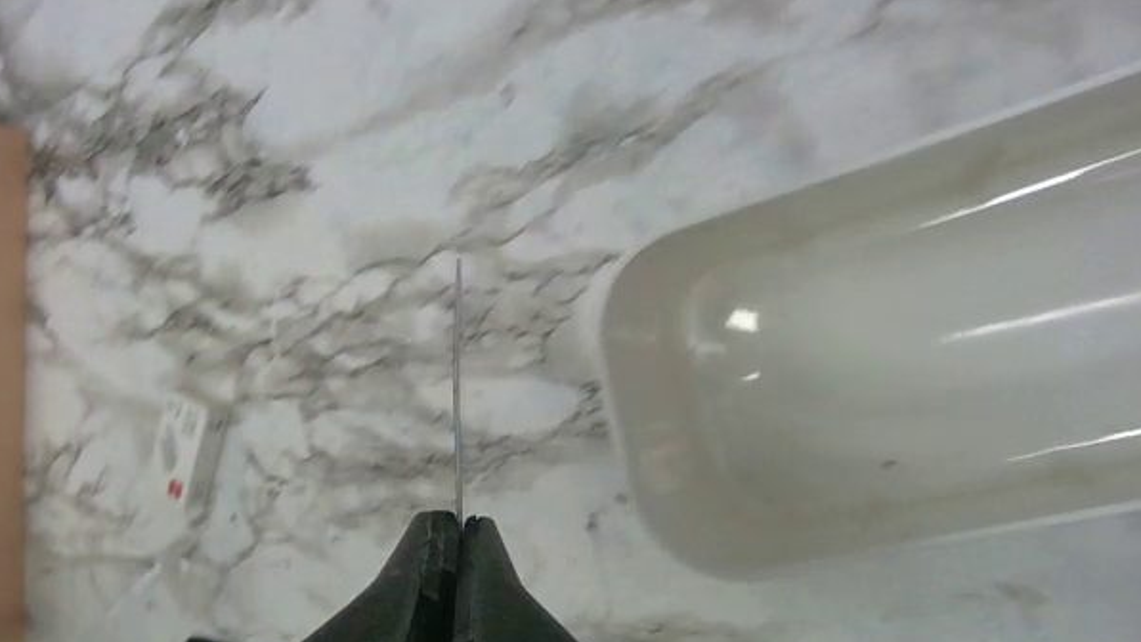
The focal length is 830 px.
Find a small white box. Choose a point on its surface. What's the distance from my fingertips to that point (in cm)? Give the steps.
Where the fingertips would meet: pixel (462, 531), depth ≈ 14.9 cm
Small white box: pixel (192, 425), depth ≈ 40.9 cm
Forward = object depth - fingertip depth = 40.9 - 14.9 = 26.0 cm
Right of the fingertips ≈ -14.3 cm
Down from the fingertips ≈ -1.9 cm
Distance = sqrt(forward^2 + right^2 + down^2) = sqrt(26.0^2 + (-14.3)^2 + (-1.9)^2) = 29.7 cm
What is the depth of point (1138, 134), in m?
0.245
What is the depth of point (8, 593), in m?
0.497
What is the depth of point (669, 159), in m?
0.309
